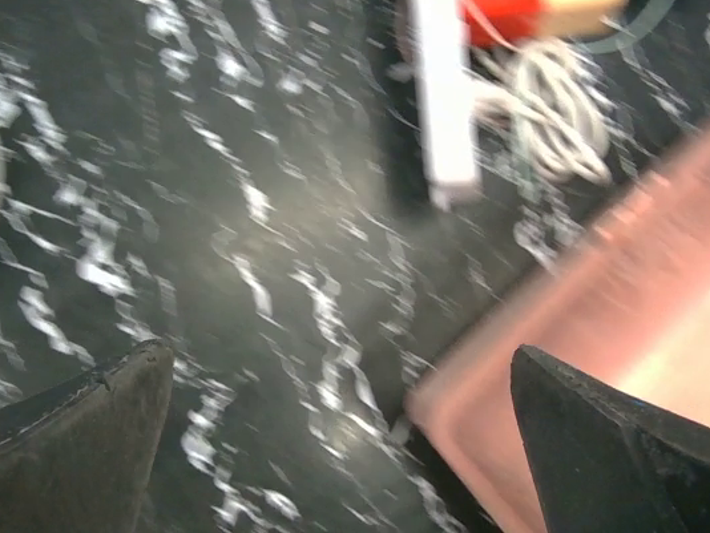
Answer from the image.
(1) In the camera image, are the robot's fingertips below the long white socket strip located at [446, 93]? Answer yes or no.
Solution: Yes.
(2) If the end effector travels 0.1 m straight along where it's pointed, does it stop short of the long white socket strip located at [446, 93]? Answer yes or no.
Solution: yes
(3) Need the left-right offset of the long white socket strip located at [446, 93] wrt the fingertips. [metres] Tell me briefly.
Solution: 0.072 m right, more or less.
